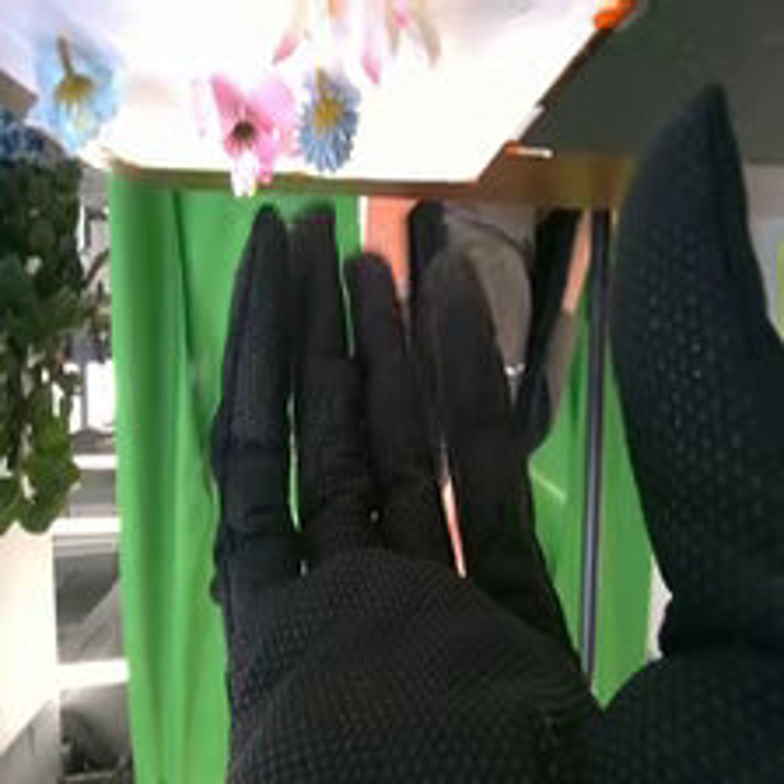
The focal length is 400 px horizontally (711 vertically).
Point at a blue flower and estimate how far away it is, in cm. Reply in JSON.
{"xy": [330, 117], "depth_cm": 21.2}
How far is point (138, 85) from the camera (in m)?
0.219
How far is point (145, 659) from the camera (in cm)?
130.0
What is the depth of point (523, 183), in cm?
35.3
